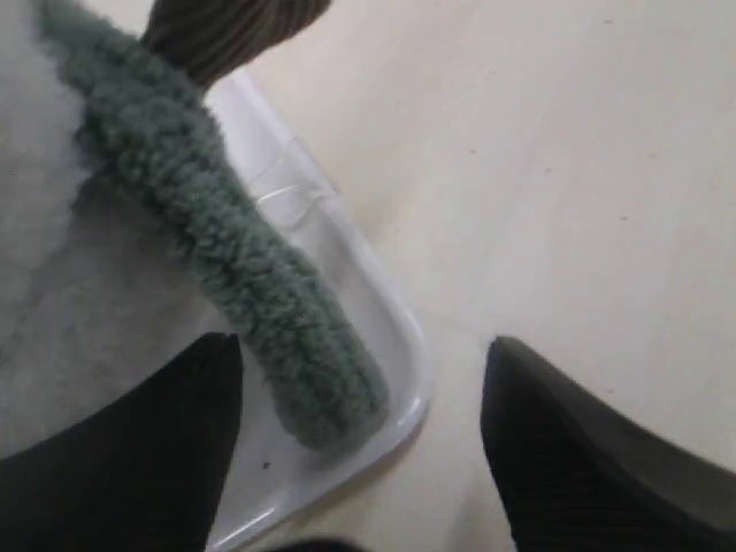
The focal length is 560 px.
Question: Estimate the extra distance from the camera to the point at <482, 108> compared with the point at <250, 424>.
Answer: Approximately 5.6 centimeters

Question: How far back from the lens is the tray at <293, 190>?
Answer: Approximately 22.0 centimeters

Question: How far into the scene is the point at <163, 53>, counting from the camera?
Answer: Approximately 12.4 centimeters

Question: At what distance from the camera does the point at <545, 220> appear?
Answer: Approximately 20.5 centimeters

Question: Please give distance of the point at <340, 473> from the tray at <293, 190>.
Answer: Approximately 10.6 centimeters

Question: How far away from the viewer does the point at <337, 274> sit?
Answer: Approximately 19.9 centimeters

